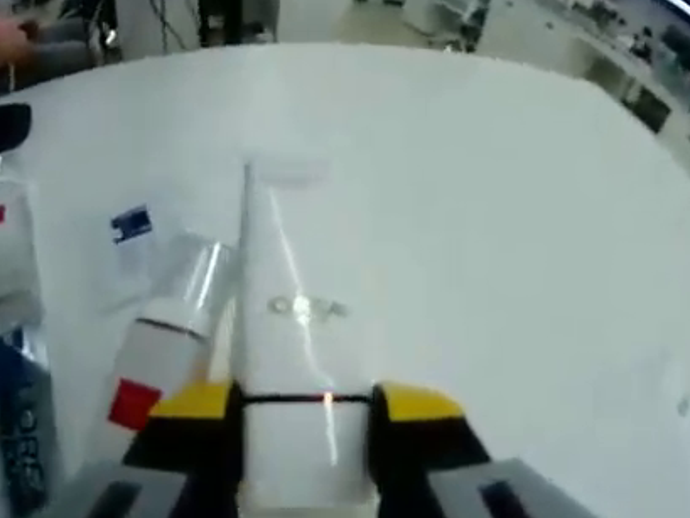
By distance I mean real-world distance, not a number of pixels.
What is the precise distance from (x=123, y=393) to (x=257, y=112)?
218mm

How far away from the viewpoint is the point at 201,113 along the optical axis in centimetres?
23.4

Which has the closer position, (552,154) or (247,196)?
(247,196)

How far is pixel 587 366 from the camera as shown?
5.97 inches

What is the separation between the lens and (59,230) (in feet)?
0.487

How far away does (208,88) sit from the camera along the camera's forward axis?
10.18 inches

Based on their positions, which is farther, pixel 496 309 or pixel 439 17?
pixel 439 17

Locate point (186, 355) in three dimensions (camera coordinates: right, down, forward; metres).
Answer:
(-0.049, 0.031, 0.102)

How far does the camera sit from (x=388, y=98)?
0.953 ft

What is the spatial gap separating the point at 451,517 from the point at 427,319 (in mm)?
110

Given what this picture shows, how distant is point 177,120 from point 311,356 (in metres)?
0.206

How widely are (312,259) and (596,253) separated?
205 millimetres

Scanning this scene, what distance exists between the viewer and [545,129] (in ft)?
1.063

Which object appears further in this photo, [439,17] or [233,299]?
[439,17]

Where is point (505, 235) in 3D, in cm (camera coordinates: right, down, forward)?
(9.9, -1.3, 20.2)

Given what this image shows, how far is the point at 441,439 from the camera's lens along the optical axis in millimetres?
77

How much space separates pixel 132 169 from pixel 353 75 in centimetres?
22.7

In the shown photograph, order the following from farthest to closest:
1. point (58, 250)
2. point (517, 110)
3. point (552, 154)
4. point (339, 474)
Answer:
1. point (517, 110)
2. point (552, 154)
3. point (58, 250)
4. point (339, 474)

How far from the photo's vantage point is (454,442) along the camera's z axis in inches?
2.96

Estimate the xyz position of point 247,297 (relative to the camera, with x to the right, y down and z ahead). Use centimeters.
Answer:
(-3.7, 1.5, 13.1)

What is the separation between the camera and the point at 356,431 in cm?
9.6

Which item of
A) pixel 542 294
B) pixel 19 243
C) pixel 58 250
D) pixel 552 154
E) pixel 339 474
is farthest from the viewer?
pixel 552 154

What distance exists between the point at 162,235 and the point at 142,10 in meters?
1.643
